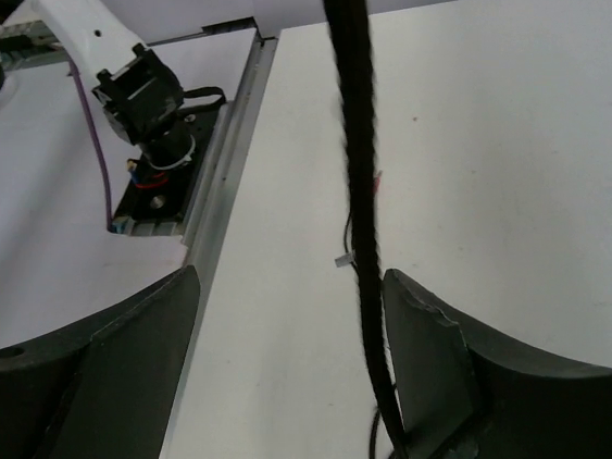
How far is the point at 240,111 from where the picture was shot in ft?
2.01

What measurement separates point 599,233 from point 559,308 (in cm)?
8.4

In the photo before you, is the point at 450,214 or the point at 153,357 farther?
the point at 450,214

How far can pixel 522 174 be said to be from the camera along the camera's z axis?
422mm

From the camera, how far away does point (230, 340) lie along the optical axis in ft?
1.30

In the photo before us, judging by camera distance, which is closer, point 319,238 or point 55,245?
point 319,238

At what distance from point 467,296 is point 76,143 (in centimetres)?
60.7

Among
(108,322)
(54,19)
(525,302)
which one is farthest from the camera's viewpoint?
(54,19)

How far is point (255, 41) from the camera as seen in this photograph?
70.6 centimetres

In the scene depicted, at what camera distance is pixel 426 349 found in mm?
103

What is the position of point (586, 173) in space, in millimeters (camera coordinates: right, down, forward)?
(270, -54, 404)

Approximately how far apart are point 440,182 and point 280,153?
0.643ft

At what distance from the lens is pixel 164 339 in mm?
115

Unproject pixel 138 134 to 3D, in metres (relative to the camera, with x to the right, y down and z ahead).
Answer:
(-0.185, -0.105, 0.469)

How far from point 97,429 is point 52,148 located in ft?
2.33

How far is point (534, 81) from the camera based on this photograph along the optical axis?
491 millimetres

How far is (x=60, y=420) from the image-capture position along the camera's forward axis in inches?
2.54

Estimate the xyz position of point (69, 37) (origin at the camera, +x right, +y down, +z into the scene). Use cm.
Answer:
(-22.5, -18.2, 40.1)

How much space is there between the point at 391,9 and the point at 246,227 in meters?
0.46

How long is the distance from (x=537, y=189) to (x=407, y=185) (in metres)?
0.12

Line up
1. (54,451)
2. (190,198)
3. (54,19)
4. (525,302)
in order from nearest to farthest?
(54,451) < (525,302) < (54,19) < (190,198)

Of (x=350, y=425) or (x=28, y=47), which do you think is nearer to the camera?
(x=350, y=425)

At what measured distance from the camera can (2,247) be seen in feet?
1.83
